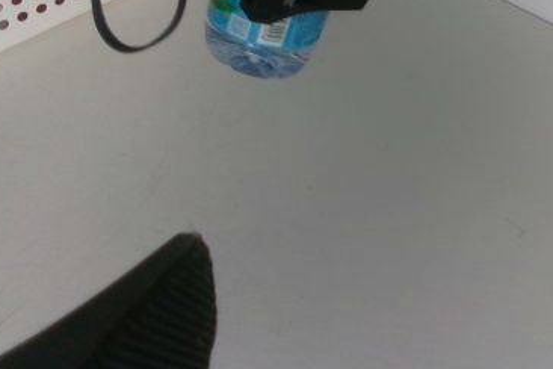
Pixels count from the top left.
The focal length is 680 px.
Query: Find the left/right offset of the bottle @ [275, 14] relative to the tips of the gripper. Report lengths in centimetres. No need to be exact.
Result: Maybe 6 cm to the left.
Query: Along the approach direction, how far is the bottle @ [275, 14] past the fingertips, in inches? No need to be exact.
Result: 9 in more.
